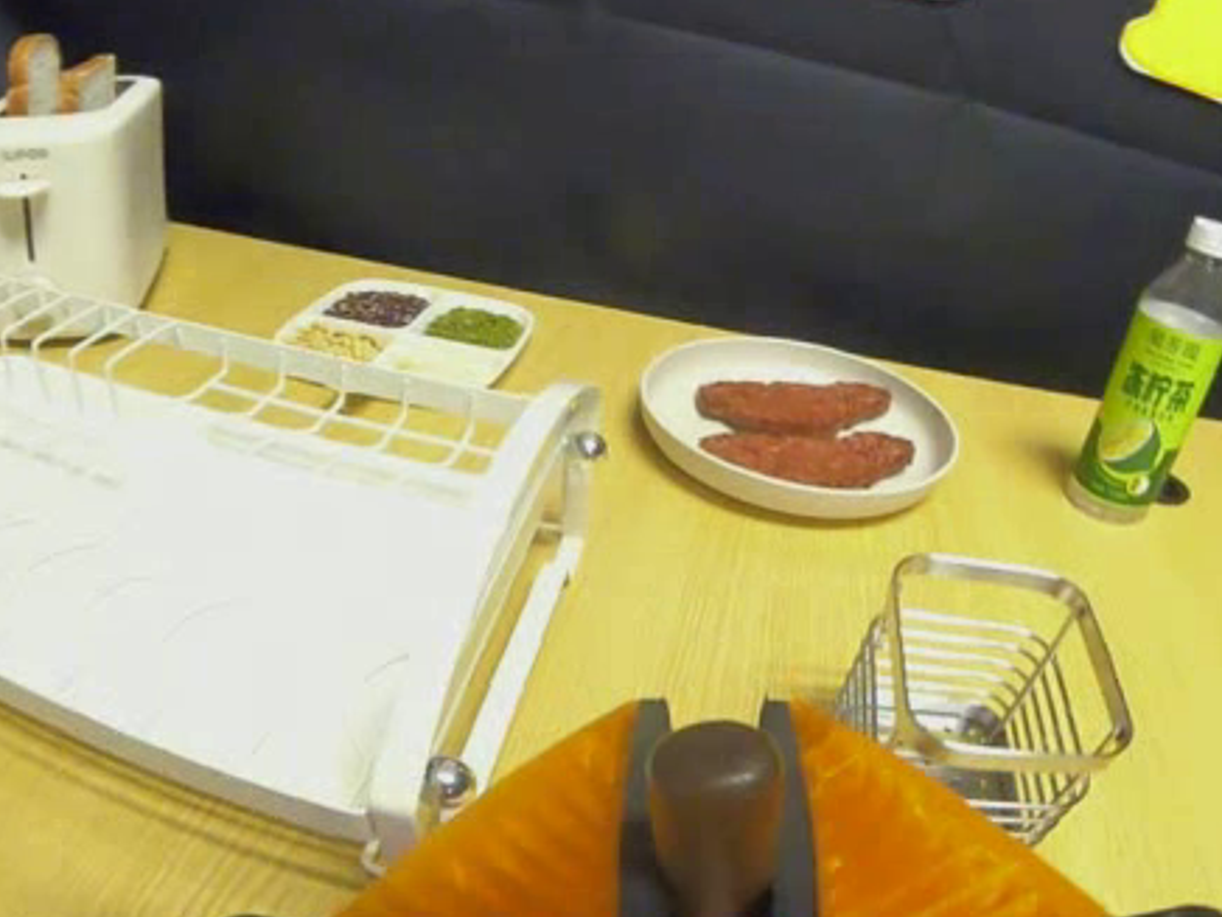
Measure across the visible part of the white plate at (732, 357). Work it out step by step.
Actual size ≈ 19.7 cm
Edge pixels: (640, 394), (952, 464)
Size in the image = √((952 - 640)² + (464 - 394)²) = 320 px
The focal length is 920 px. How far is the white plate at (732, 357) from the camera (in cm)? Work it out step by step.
Depth = focal length × actual size / size in the image = 920 × 19.7 / 320 = 56.6 cm
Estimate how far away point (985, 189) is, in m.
0.748
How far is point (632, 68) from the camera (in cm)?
69.0
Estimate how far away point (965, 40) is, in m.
0.692
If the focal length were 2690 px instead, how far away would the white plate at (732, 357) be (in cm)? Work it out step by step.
Depth = focal length × actual size / size in the image = 2690 × 19.7 / 320 = 165.6 cm
